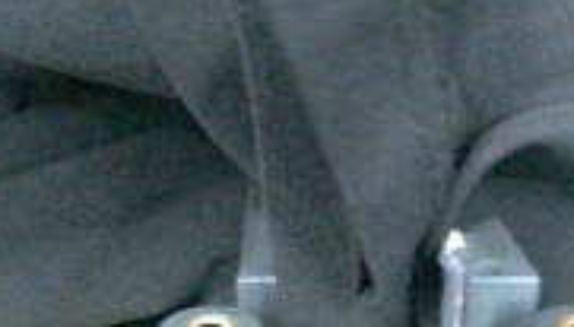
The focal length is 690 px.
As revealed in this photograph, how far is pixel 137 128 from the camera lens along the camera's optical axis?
0.461 ft

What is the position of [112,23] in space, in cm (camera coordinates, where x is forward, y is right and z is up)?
(12.1, -3.0, 2.4)

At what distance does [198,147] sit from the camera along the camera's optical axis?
14.2 centimetres

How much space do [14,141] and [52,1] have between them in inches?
1.13

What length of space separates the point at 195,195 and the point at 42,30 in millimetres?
44

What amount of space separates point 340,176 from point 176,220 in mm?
59

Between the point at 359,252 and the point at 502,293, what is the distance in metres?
0.020

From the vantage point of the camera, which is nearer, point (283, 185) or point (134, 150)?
point (283, 185)

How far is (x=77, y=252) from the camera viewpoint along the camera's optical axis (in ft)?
0.445

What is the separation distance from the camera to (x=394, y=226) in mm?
92

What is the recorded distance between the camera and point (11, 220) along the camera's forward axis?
13.5 cm

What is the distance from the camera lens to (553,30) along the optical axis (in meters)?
0.113

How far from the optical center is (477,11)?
10.8 cm

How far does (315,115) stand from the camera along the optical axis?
8.9 cm

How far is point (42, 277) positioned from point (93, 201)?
0.69 inches

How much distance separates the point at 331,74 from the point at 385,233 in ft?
0.072

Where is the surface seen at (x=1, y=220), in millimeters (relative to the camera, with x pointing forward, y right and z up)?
(134, -55, -11)

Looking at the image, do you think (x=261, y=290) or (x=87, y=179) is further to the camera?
(x=87, y=179)

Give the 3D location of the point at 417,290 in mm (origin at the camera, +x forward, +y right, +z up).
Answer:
(91, 17, -17)

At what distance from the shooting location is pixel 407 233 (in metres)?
0.092

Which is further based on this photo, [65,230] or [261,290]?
[65,230]
